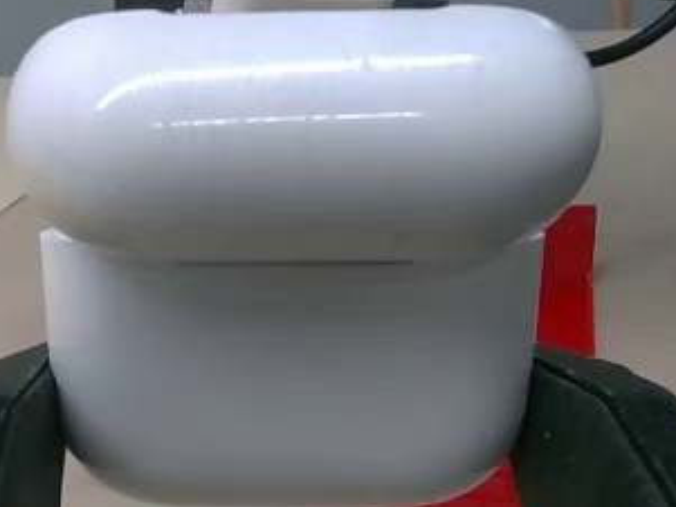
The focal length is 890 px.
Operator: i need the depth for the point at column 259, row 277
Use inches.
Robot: 3.2in
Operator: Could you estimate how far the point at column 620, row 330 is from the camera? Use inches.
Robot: 12.4in
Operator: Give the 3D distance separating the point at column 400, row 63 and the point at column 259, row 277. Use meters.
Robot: 0.023m
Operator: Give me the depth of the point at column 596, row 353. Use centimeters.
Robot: 30.2cm
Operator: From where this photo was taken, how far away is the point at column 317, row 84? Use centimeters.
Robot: 7.1cm
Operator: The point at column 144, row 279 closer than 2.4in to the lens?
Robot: no
